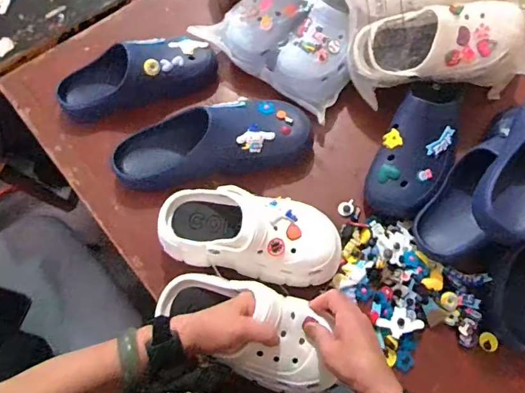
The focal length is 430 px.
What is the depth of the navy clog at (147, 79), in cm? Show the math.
Opposite edges: (56, 98), (215, 53)
Real span ≈ 27.5 cm
Span in pixels = √((215 - 56)² + (98 - 53)²) = 165 px
Distance = focal length · real span / span in pixels = 430 · 27.5 / 165 = 71.7 cm
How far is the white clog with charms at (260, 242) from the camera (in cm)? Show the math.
Opposite edges: (158, 214), (341, 256)
Real span ≈ 25.5 cm
Span in pixels = √((341 - 158)² + (256 - 214)²) = 188 px
Distance = focal length · real span / span in pixels = 430 · 25.5 / 188 = 58.3 cm
